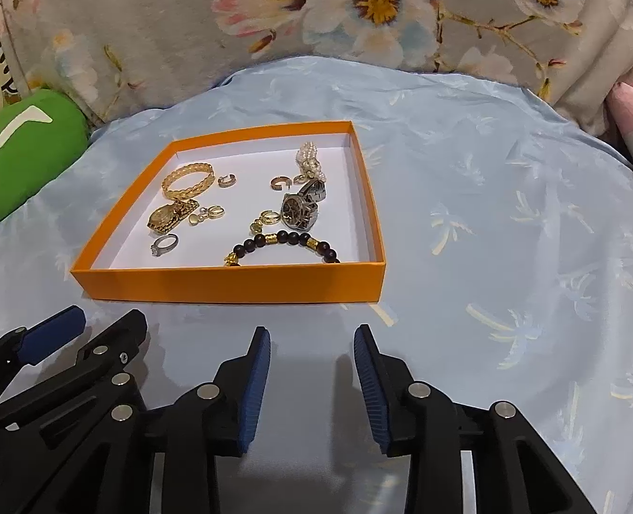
Q1. Estimate depth: the orange tray at (233,284).
(1) 3.3 inches
(2) 5.9 inches
(3) 10.6 inches
(4) 1.9 inches
A1. 2

Q2. Tell me how far into the scene the surface at (284,262) sits, measured from the camera.
(1) 21.5 inches
(2) 7.4 inches
(3) 12.6 inches
(4) 36.8 inches
A2. 2

Q3. Not the pixel distance, the real one: how far is the surface at (216,347) from the orange tray at (233,284)?
(1) 1.4 inches
(2) 0.3 inches
(3) 0.6 inches
A3. 1

Q4. Estimate how far the surface at (284,262) lies from the surface at (147,380) in the physical scene.
(1) 3.0 inches
(2) 6.3 inches
(3) 4.4 inches
A4. 3

Q5. How far away does the surface at (340,348) sit from the point where this was shot?
(1) 1.3 inches
(2) 0.6 inches
(3) 5.6 inches
(4) 2.7 inches
A5. 3

Q6. Depth estimate for the surface at (216,347), please.
(1) 9.6 inches
(2) 16.4 inches
(3) 5.7 inches
(4) 27.7 inches
A6. 3

